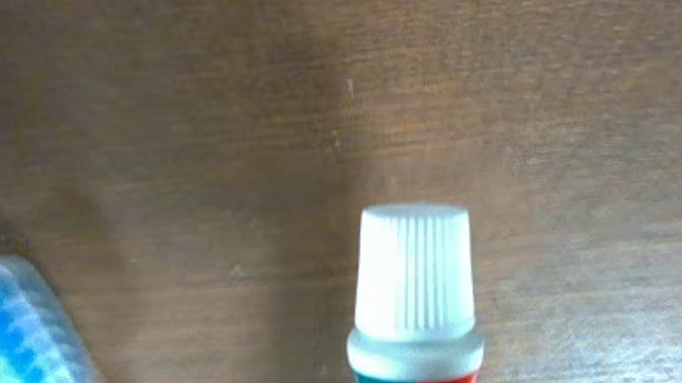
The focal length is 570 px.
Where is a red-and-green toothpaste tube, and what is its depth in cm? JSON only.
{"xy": [415, 345], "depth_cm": 7.8}
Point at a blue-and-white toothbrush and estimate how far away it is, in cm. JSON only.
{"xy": [4, 357], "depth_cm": 12.0}
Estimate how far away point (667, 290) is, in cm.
12.8
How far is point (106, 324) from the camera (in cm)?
13.6
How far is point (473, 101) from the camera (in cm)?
12.1
